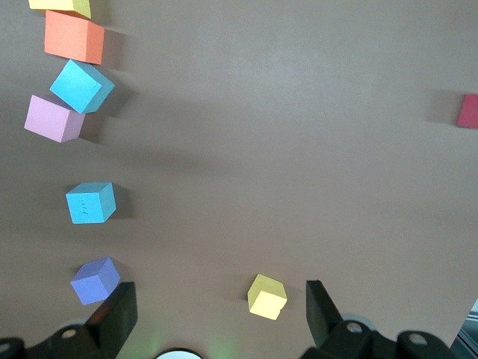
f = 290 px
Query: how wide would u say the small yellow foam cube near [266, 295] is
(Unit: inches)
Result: 3.2 in
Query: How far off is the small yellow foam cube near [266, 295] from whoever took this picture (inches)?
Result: 23.4 in
